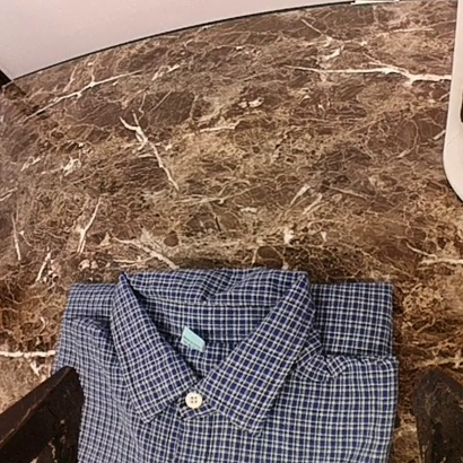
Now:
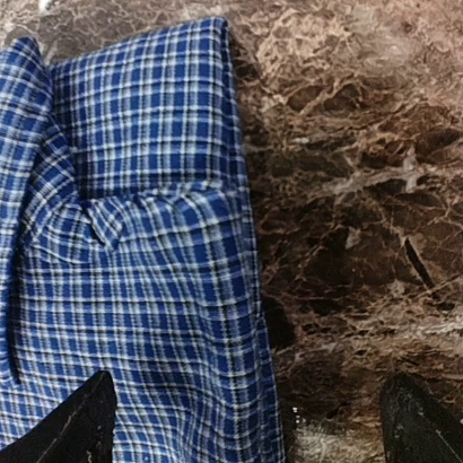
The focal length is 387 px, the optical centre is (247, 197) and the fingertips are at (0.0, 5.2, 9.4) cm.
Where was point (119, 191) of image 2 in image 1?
[341, 353]
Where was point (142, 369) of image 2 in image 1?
[338, 429]
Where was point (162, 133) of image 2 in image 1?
[365, 333]
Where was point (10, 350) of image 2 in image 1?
[266, 416]
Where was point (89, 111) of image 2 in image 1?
[329, 315]
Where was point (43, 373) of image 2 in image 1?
[281, 429]
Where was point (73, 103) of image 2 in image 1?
[320, 309]
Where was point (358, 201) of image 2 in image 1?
[435, 369]
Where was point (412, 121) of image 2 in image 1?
[462, 339]
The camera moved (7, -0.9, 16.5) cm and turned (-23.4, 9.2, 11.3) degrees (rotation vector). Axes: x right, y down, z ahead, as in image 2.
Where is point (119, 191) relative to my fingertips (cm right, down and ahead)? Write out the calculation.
Match in image 1: (341, 353)
Lens distortion: too large to triangulate
Depth by eye ≈ 11.2 cm
Right of the camera ≈ -3.9 cm
Down from the camera ≈ -0.2 cm
Offset = (right, down, depth) - fingertips = (-3.9, -0.2, 11.2) - (0.0, 5.2, 9.4) = (-3.9, -5.4, 1.8) cm
Between the fingers? no
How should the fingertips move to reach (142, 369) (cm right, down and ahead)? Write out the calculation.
Match in image 1: (338, 429)
Lens distortion: too large to triangulate
Depth by eye ≈ 10.1 cm
Right of the camera ≈ -3.0 cm
Down from the camera ≈ 5.0 cm
Offset = (right, down, depth) - fingertips = (-3.0, 5.0, 10.1) - (0.0, 5.2, 9.4) = (-3.0, -0.2, 0.7) cm
Between the fingers? maybe
